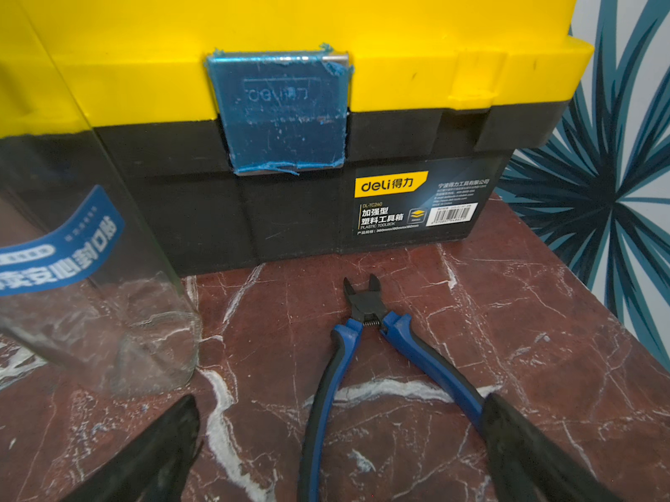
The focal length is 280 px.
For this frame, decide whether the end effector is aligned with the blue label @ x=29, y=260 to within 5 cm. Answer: no
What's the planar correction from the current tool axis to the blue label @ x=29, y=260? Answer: left: 0.102 m / up: 0.043 m
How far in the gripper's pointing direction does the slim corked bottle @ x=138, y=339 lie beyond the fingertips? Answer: approximately 0.043 m
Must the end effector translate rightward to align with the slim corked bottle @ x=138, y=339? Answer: no
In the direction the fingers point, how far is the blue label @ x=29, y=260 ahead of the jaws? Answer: approximately 0.017 m
